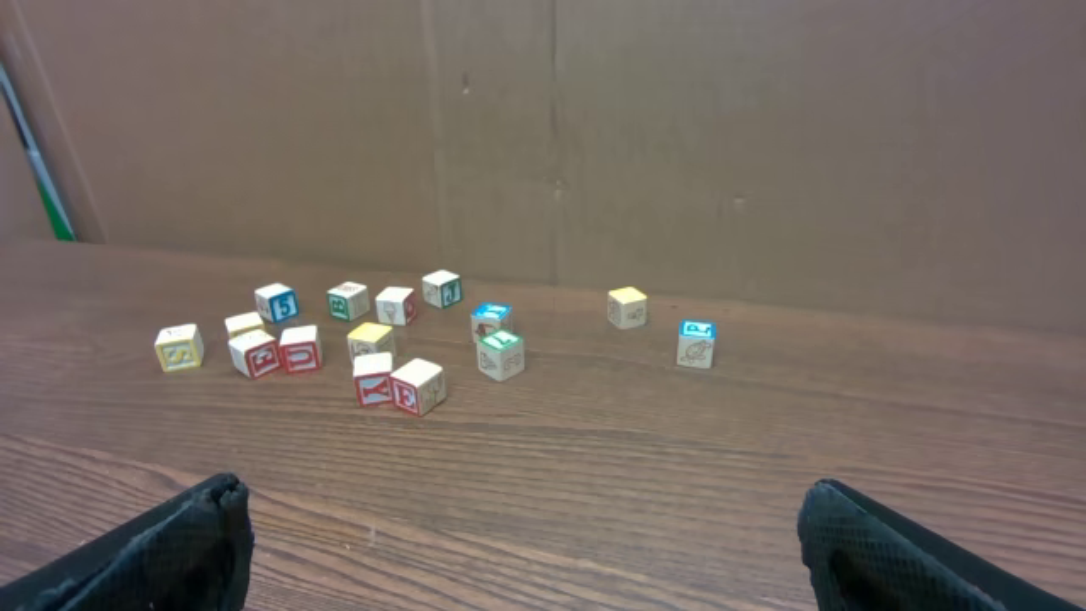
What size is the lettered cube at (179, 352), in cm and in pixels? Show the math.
True span ≈ 4.0 cm
Opposite edges: (175, 326), (182, 369)
Span in the image = √((182 - 175)² + (369 - 326)²) = 44 px
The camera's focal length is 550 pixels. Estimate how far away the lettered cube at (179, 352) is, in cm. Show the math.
Depth = focal length × true span / span in the image = 550 × 4.0 / 44 = 50.0 cm
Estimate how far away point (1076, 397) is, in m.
0.426
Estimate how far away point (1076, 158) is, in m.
0.462
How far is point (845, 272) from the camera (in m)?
0.552
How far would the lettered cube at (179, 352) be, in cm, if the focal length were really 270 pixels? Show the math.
Depth = focal length × true span / span in the image = 270 × 4.0 / 44 = 24.5 cm
